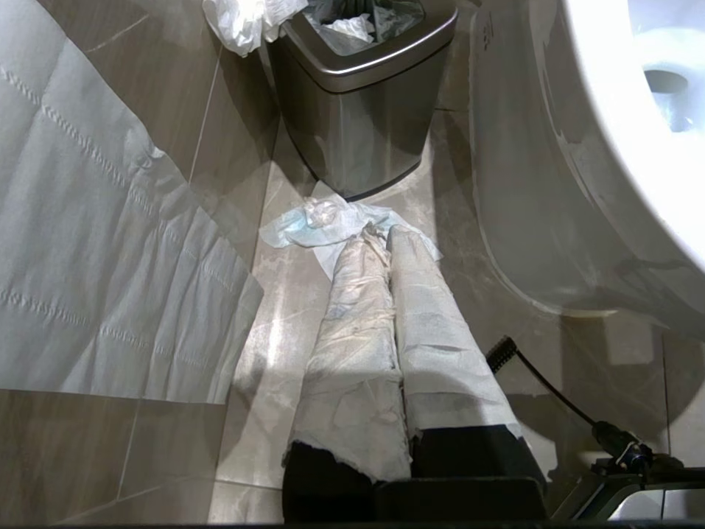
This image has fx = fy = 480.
> Estimate the distance between the camera and the waste bin at (359, 110). Report lengths in cm.
52.9 cm
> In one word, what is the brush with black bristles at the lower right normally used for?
Cleaning
> What margin of depth does the spot at (214, 197) have over the spot at (14, 323)? Report lengths in cm.
42.1 cm
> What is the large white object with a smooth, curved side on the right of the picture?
It is a toilet.
> Roughly how far is the waste bin at (359, 110) from the spot at (14, 323) in the actual scene? Report lengths in cm.
45.7 cm
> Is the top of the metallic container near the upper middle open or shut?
Open
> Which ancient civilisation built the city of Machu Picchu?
The Inca
> Compare the depth of the spot at (370, 93) and the spot at (373, 29). Which is farther?
The spot at (373, 29)
